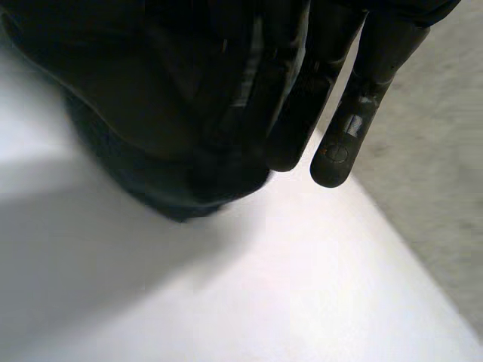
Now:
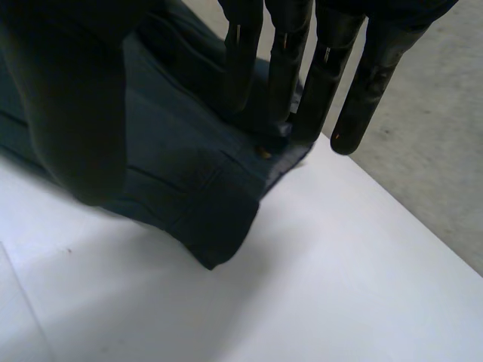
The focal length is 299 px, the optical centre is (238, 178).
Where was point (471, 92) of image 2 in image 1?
[461, 128]
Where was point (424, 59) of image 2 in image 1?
[428, 90]
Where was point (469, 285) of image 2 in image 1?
[429, 291]
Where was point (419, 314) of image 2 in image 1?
[404, 319]
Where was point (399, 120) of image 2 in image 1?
[395, 140]
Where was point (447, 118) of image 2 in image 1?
[436, 147]
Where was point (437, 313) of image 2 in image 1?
[414, 318]
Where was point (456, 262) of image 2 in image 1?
[420, 270]
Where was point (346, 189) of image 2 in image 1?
[346, 200]
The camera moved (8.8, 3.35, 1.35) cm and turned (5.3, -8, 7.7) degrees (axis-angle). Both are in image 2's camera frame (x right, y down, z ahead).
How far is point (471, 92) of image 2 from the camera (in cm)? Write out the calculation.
Match in image 1: (461, 128)
Lens distortion: small
Corrected for the turn = (461, 128) rotated by (-5.3, 8, -7.7) degrees = (521, 116)
Parallax in x = 521 - 471 = 50 px
Pixels from centre = 521 - 238 = 283 px
Depth = (focal length × move right - pixels from centre × move ahead) / parallax = (299 × 8.8 - 283 × 1.35) / 50 = (2631.2 - 382.05) / 50 = 2249.15 / 50 = 45.0 cm
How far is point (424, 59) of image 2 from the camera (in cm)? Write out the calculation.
Match in image 1: (428, 90)
Lens distortion: small
Corrected for the turn = (428, 90) rotated by (-5.3, 8, -7.7) degrees = (473, 83)
Parallax in x = 473 - 424 = 49 px
Pixels from centre = 473 - 238 = 235 px
Depth = (focal length × move right - pixels from centre × move ahead) / parallax = (299 × 8.8 - 235 × 1.35) / 49 = (2631.2 - 317.25) / 49 = 2313.95 / 49 = 47.2 cm
